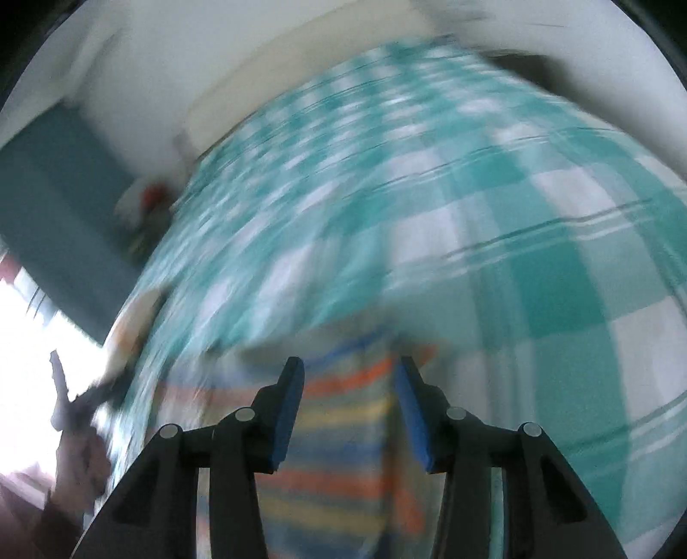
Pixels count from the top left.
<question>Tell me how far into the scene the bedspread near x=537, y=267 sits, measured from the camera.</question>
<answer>It's 7in away.</answer>
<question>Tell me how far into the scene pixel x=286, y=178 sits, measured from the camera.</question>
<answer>It's 26in away.</answer>
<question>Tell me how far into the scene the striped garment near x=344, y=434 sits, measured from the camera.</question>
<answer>It's 7in away.</answer>
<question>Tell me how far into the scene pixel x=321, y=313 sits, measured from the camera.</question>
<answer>It's 10in away.</answer>
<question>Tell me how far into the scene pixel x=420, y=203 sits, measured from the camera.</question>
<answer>It's 12in away.</answer>
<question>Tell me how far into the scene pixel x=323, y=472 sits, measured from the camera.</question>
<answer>It's 6in away.</answer>
